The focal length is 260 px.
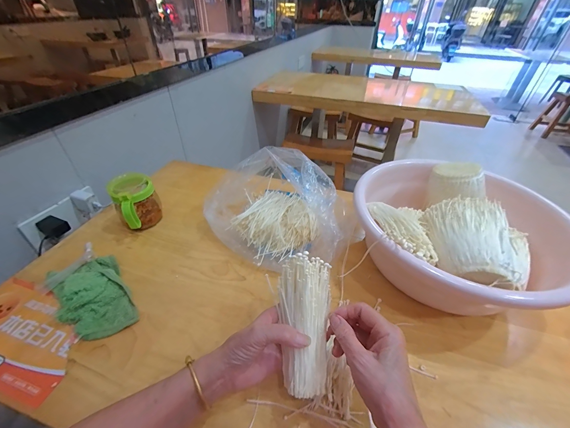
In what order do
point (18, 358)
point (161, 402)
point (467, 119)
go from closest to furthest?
point (161, 402), point (18, 358), point (467, 119)

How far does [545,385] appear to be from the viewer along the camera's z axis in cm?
34.8

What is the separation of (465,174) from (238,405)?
0.516m

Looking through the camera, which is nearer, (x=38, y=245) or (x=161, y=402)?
(x=161, y=402)

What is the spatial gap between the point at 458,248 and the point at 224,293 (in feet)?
1.176

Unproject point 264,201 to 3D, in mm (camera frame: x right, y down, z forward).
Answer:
(-43, -26, 540)

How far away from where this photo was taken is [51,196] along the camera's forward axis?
587mm

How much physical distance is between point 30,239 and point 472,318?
0.880 metres

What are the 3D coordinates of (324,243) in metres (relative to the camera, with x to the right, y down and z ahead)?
(0.068, 0.051, 0.444)

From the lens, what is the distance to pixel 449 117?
132.2cm

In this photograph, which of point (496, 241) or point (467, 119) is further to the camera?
point (467, 119)

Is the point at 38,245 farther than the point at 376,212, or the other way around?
the point at 38,245

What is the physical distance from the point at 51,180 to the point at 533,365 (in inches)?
37.66

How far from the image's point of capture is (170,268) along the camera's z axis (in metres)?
0.466

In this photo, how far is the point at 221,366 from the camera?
0.283 m

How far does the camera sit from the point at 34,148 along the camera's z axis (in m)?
0.534

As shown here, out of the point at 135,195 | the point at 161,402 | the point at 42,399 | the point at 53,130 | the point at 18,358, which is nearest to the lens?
the point at 161,402

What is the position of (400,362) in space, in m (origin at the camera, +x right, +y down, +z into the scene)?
(0.111, 0.142, 0.246)

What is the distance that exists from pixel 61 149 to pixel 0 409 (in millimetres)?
550

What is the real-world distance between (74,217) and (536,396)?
0.945 m

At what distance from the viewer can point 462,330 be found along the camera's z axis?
1.313 ft

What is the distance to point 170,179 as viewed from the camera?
72.4cm

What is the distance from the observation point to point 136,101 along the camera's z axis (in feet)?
2.505
